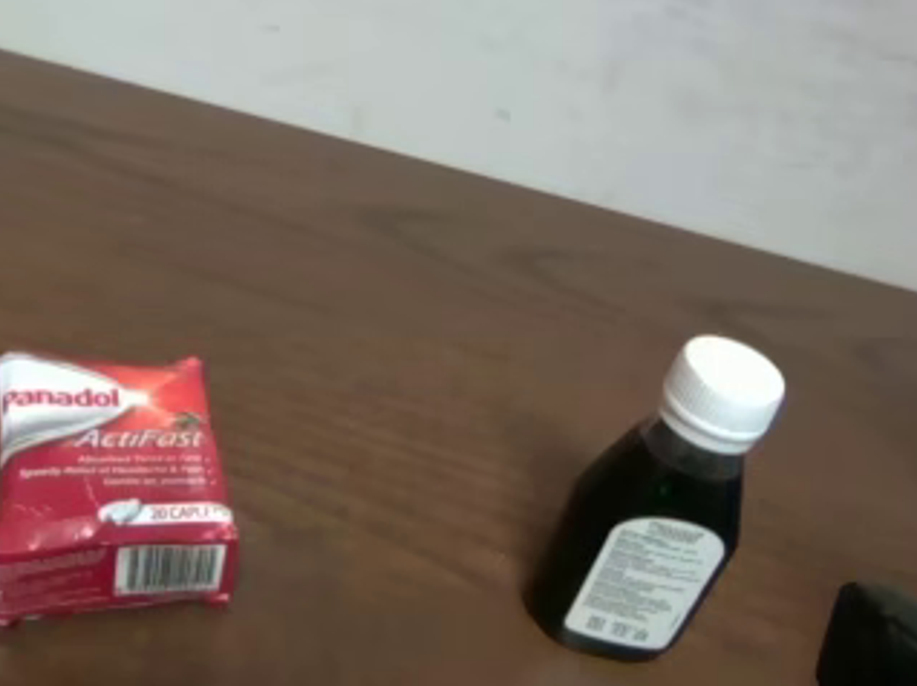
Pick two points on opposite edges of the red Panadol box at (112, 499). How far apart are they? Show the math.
Physical size ≈ 7.9 cm
Edges: (112, 367), (112, 606)
Apparent size = 606 − 367 = 239 px
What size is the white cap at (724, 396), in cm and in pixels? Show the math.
Physical size ≈ 3.0 cm
Edges: (670, 370), (771, 420)
Apparent size = √((771 − 670)² + (420 − 370)²) = 113 px
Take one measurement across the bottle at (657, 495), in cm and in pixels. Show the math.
Physical size ≈ 4.6 cm
Edges: (593, 464), (738, 536)
Apparent size = √((738 − 593)² + (536 − 464)²) = 162 px
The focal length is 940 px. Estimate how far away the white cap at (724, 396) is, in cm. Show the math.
Depth = focal length × physical size ÷ apparent size = 940 × 3.0 ÷ 113 = 25.0 cm
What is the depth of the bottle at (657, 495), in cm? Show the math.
Depth = focal length × physical size ÷ apparent size = 940 × 4.6 ÷ 162 = 26.7 cm
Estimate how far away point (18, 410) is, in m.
0.292
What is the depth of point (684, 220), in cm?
60.9
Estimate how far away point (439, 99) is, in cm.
59.4
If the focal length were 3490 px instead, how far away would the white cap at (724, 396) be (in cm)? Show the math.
Depth = focal length × physical size ÷ apparent size = 3490 × 3.0 ÷ 113 = 92.7 cm
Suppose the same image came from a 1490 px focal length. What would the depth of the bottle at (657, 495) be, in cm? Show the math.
Depth = focal length × physical size ÷ apparent size = 1490 × 4.6 ÷ 162 = 42.3 cm
